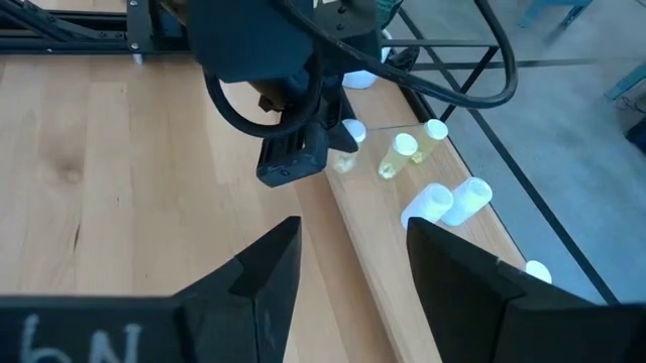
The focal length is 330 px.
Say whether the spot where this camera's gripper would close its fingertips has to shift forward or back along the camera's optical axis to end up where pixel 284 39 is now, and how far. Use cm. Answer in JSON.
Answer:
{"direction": "forward", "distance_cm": 5.5}

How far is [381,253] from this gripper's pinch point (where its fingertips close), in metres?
0.256

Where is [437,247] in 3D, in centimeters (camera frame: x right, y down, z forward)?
(2.9, 1.7, 8.2)

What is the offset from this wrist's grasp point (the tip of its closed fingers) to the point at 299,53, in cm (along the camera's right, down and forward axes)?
(-2.3, -8.4, 6.2)

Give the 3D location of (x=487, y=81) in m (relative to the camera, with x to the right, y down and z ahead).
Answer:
(1.132, -0.673, 2.242)

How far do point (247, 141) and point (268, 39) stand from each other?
30.0 cm

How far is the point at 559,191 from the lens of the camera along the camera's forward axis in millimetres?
1777

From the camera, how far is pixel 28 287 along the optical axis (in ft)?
0.992

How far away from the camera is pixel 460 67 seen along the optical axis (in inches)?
90.92

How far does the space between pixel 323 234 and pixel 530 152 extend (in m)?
1.949

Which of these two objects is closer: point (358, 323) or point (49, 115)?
point (358, 323)

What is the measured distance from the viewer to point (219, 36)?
0.150 m

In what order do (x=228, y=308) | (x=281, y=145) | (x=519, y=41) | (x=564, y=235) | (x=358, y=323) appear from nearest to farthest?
(x=228, y=308) < (x=281, y=145) < (x=358, y=323) < (x=564, y=235) < (x=519, y=41)

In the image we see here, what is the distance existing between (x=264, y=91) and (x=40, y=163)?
11.93 inches

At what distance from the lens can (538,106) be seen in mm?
2196

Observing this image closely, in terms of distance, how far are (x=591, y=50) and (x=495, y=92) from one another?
4.817 ft

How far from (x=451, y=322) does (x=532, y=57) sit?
3.121 meters

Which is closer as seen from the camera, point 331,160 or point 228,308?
point 228,308

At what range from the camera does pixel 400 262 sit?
35.0 centimetres

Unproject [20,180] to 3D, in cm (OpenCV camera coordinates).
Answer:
(-33.0, 0.2, 35.4)

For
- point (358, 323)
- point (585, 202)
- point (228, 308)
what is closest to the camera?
point (228, 308)

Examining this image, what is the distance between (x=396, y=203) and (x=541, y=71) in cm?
275.0

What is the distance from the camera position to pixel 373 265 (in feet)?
1.124

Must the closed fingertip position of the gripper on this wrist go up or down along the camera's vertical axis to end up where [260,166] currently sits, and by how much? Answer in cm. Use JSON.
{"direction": "up", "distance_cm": 2.7}

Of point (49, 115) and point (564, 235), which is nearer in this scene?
point (49, 115)

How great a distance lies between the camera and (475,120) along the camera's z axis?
6.433ft

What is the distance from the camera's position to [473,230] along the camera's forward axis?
1.285 feet
